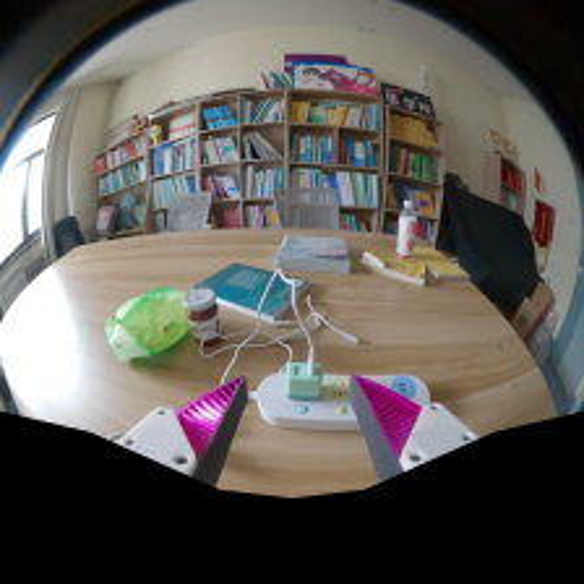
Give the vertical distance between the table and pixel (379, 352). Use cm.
0.0cm
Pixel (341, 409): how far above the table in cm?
3.1cm
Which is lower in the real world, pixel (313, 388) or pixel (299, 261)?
Pixel (299, 261)
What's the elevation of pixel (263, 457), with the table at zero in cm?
0.0cm
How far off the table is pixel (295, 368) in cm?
7.1cm
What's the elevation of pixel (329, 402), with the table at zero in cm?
3.0cm
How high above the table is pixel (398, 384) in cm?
3.2cm
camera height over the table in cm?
27.7cm
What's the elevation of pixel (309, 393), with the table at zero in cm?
4.7cm
